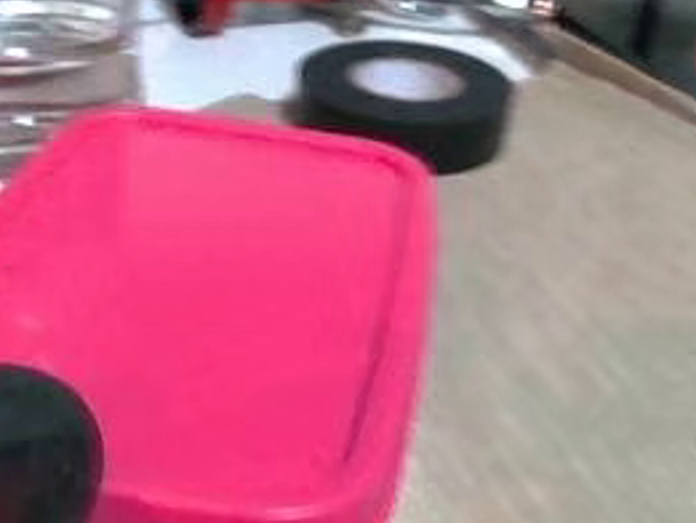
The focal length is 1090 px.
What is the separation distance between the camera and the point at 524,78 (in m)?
0.391

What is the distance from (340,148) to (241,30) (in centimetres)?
26.3

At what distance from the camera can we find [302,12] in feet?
1.481

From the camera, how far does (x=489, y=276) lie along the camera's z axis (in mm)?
277

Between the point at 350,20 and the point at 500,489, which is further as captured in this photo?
the point at 350,20

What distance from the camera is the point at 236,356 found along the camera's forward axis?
0.131m

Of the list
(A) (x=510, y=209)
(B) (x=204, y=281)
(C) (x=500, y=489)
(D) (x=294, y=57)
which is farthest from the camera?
(D) (x=294, y=57)

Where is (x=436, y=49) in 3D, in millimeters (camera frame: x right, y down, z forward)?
(29, -72, 377)

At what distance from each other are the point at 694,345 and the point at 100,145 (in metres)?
0.148

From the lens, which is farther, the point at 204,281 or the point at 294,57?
the point at 294,57

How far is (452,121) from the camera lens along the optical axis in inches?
12.83

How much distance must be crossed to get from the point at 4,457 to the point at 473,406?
0.522 feet

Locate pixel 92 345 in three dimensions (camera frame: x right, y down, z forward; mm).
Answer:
(-31, 10, 131)

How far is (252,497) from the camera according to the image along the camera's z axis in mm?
109

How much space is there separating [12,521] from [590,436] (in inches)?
6.37

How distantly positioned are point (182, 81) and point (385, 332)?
10.20 inches

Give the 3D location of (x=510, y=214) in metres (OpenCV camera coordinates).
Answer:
(0.045, -0.013, 0.306)

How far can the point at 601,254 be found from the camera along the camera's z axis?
11.37 inches

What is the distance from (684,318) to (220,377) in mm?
167

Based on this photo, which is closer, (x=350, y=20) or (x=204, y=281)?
(x=204, y=281)

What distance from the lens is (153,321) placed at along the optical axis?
13.6 centimetres

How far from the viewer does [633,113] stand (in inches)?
14.46

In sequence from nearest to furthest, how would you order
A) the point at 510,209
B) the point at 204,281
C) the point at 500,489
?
1. the point at 204,281
2. the point at 500,489
3. the point at 510,209
